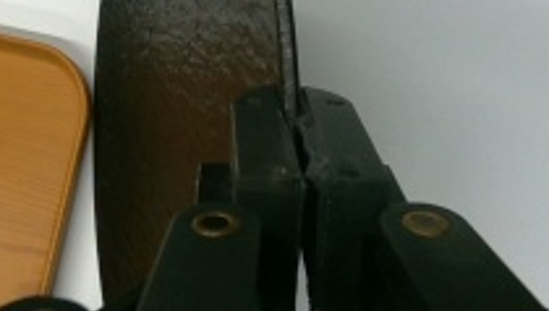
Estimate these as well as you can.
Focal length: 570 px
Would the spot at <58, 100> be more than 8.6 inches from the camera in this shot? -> Yes.
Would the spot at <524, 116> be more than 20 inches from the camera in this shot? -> No.
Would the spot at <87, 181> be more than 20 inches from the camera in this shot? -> No.
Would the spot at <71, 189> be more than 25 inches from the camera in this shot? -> No.
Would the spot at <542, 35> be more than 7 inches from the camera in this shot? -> Yes.
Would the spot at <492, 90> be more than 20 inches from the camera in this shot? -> No.
